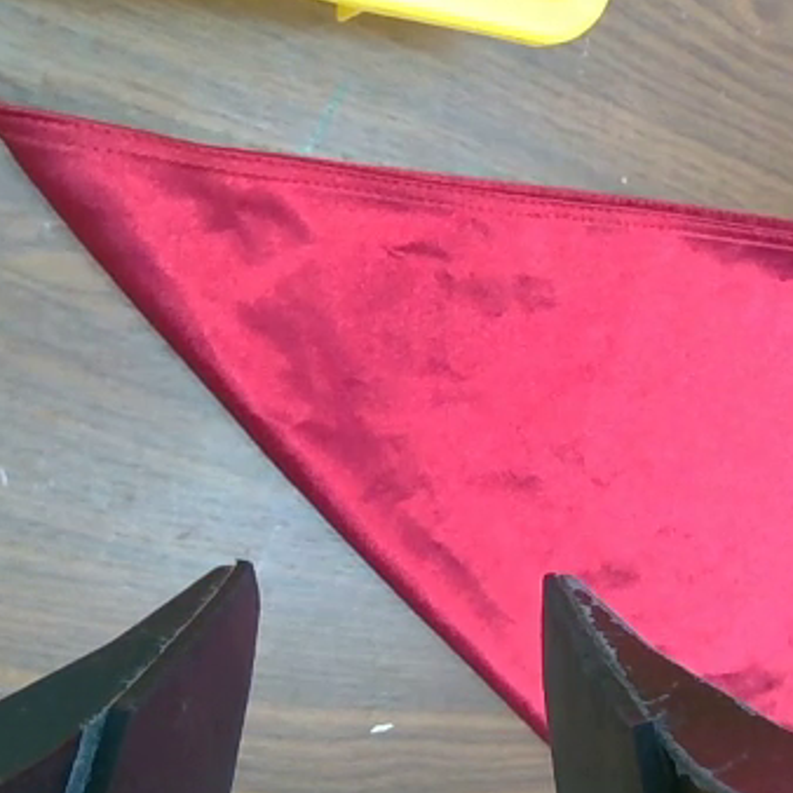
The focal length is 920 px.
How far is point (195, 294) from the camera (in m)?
0.291
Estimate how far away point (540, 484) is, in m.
0.362
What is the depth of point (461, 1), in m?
0.237
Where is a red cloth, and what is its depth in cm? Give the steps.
Location: (730, 418)
Edges: (448, 641), (525, 185)
Size in the image = sqrt((525 - 448)^2 + (641 - 185)^2) = 462 px
True size: about 17.7 cm
Depth = focal length * true size / size in the image = 920 * 17.7 / 462 = 35.2 cm
